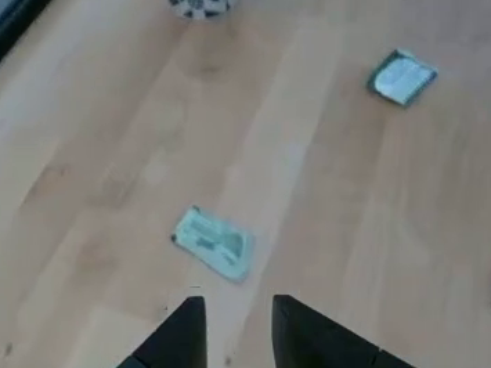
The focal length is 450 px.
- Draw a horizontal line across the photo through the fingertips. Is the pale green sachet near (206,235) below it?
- No
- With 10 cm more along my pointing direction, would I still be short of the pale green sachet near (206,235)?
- Yes
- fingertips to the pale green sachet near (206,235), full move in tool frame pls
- Left by 0.2 cm, down by 5.0 cm, forward by 18.5 cm
